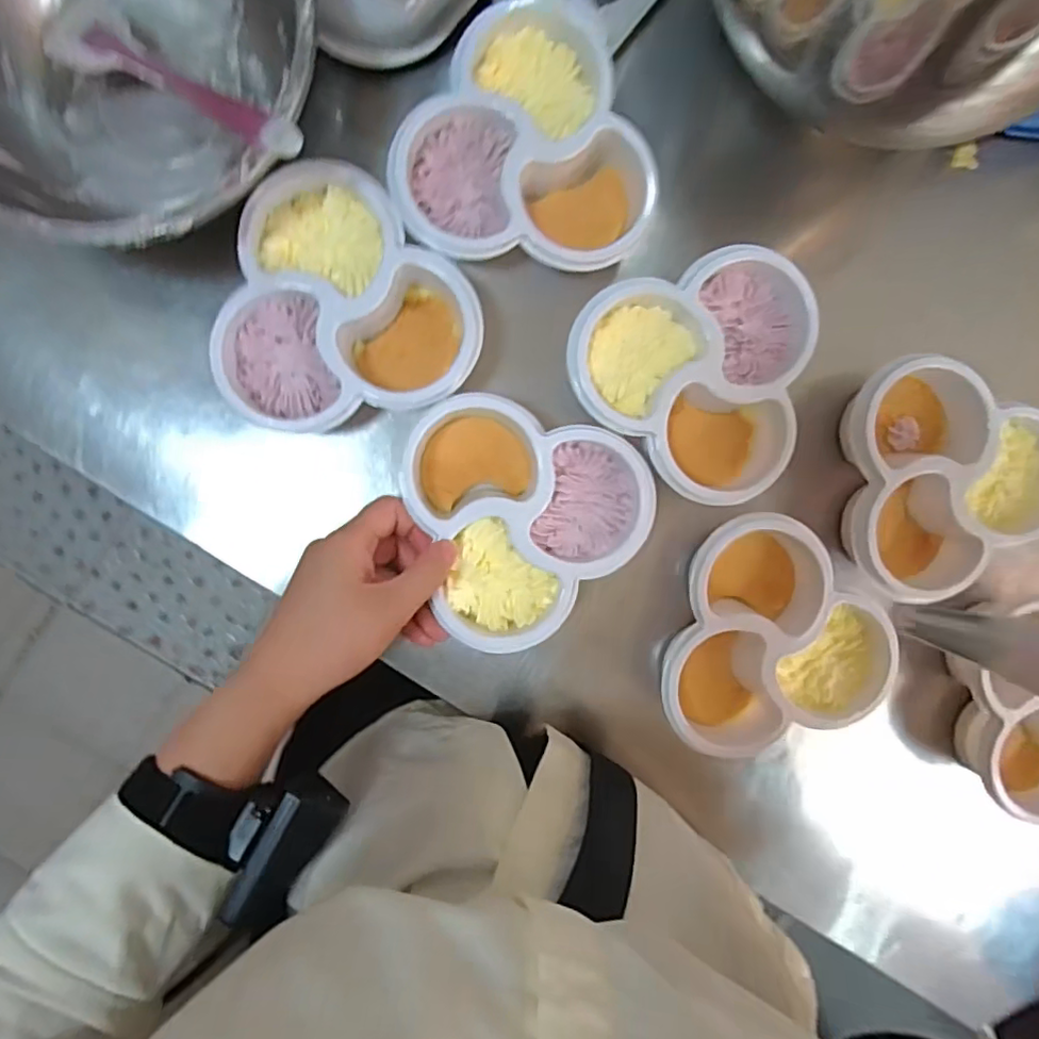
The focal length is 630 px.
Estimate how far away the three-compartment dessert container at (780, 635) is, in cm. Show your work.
Opposite edges: (757, 512), (757, 754)
True size ≈ 15.1 cm
Apparent size = 754 - 512 = 242 px
Depth = focal length * true size / apparent size = 630 * 15.1 / 242 = 39.3 cm
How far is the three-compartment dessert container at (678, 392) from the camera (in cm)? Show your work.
Opposite edges: (727, 245), (727, 507)
True size ≈ 15.5 cm
Apparent size = 507 - 245 = 262 px
Depth = focal length * true size / apparent size = 630 * 15.5 / 262 = 37.3 cm
